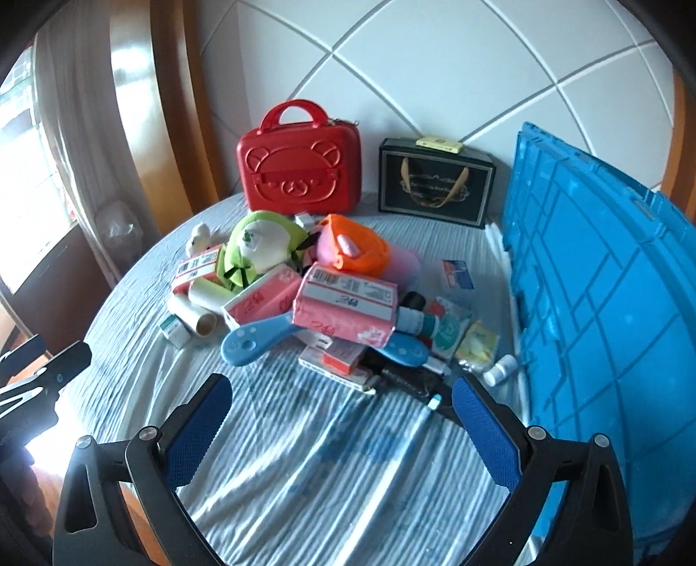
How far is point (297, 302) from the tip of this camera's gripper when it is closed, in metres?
0.18

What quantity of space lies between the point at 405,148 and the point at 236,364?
0.55m

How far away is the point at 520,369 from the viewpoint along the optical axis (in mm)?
326

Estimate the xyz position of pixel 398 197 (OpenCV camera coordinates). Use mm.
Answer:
(137, -248, 620)

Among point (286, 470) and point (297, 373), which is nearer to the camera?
point (286, 470)

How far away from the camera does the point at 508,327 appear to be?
384 mm

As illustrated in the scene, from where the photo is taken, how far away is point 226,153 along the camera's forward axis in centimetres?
79.5

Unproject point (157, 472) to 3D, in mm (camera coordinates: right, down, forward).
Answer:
(-51, 48, 48)

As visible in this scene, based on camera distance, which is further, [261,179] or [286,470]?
[261,179]

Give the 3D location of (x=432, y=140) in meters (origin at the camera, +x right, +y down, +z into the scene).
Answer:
(0.214, -0.374, 0.536)

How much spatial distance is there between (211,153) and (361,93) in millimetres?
529

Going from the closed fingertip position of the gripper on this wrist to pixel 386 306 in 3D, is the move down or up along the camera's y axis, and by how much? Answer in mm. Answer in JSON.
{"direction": "up", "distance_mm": 26}

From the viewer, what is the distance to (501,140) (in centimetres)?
51.9

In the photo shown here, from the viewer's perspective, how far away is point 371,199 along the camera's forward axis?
715 millimetres

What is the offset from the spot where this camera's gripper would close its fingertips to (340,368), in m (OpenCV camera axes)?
(-0.004, 0.055, 0.209)

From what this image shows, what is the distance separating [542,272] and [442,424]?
0.22 m

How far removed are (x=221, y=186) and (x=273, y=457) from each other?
0.89 metres

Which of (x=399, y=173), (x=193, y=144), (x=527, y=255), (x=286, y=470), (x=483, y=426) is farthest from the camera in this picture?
(x=193, y=144)

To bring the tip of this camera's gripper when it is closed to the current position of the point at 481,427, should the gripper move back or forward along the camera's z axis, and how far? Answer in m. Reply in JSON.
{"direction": "back", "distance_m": 0.048}

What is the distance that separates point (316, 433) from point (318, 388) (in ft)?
0.21

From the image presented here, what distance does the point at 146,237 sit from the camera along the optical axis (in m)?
1.19

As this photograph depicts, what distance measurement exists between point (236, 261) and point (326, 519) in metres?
0.36

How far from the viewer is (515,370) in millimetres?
328

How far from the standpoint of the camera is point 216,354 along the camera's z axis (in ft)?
1.28

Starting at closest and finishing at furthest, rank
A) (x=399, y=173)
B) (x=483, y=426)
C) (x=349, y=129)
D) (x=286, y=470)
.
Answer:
1. (x=483, y=426)
2. (x=286, y=470)
3. (x=349, y=129)
4. (x=399, y=173)

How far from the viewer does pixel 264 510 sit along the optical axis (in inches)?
9.06
